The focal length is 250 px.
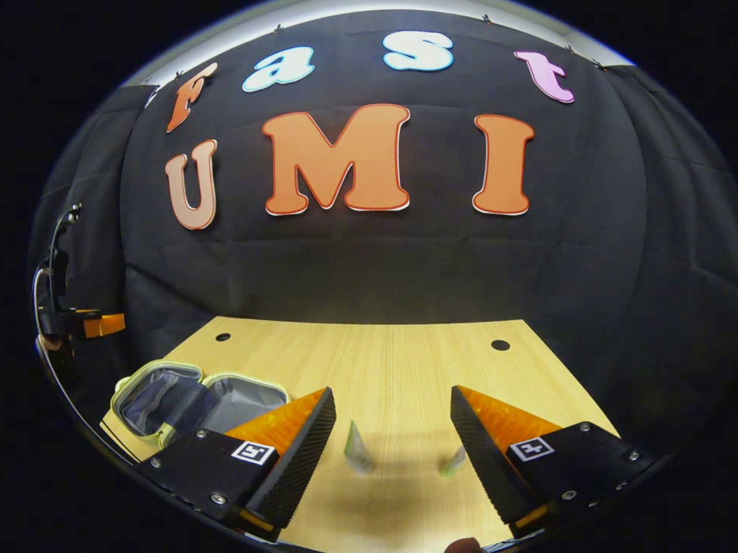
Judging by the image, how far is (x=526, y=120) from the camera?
0.418 metres

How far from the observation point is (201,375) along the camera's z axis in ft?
1.354

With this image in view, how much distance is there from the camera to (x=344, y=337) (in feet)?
2.315

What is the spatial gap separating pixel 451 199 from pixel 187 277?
0.944 metres

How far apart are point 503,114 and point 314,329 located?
0.893 meters

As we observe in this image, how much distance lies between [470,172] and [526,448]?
61.7cm

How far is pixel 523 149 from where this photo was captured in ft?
1.520

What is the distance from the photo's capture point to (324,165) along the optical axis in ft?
1.778

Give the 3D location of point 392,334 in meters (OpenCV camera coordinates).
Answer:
(0.067, 0.192, 0.704)

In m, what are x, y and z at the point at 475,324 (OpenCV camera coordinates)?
(0.333, 0.170, 0.713)

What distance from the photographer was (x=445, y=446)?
313mm

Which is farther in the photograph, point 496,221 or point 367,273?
point 367,273

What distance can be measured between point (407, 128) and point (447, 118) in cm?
10.3

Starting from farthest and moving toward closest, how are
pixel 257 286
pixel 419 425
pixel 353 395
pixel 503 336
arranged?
pixel 257 286 > pixel 503 336 > pixel 353 395 > pixel 419 425

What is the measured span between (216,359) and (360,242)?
1.886ft

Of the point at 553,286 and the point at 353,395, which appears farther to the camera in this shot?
the point at 553,286

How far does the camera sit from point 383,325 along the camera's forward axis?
29.86 inches

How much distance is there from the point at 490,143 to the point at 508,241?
0.999ft

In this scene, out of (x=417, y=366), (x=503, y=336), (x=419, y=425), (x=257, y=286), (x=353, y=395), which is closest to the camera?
(x=419, y=425)

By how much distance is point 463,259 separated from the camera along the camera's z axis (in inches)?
24.96

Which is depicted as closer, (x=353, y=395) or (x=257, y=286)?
(x=353, y=395)

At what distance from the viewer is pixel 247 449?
66mm

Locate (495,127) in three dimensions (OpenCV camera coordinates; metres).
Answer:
(0.303, -0.428, 0.449)
